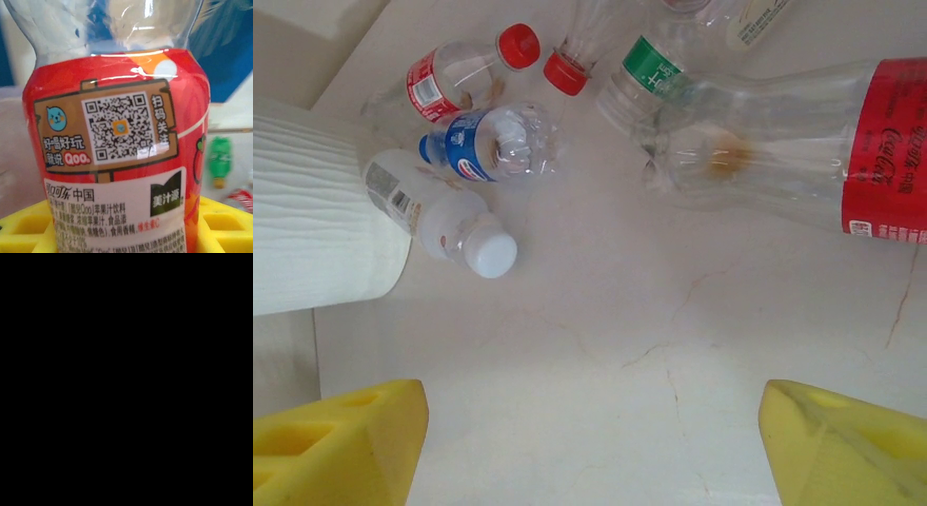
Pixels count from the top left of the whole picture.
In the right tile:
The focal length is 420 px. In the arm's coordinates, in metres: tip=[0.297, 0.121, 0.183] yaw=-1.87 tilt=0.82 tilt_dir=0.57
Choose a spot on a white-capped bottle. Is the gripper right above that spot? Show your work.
White-capped bottle: pixel (454, 228)
Where the gripper would land: (788, 322)
Offset right in the image ≈ -0.236 m
Offset up in the image ≈ 0.059 m
Image right, in the arm's axes = (cos(yaw), sin(yaw)) = (cos(-1.87), sin(-1.87)) = (-0.295, -0.956)
Image up, in the arm's axes = (-sin(yaw), cos(yaw)) = (0.956, -0.295)
Move = offset right · image right + offset up · image up = -0.236 · (-0.295, -0.956) + 0.059 · (0.956, -0.295) = (0.126, 0.208) m
New position = tip + move = (0.297, 0.121) + (0.126, 0.208) = (0.423, 0.329) m
Distance to move = √(0.126² + 0.208²) = 0.243 m
Lined up (within 0.02 m)? 0.243 ≥ 0.02, so no
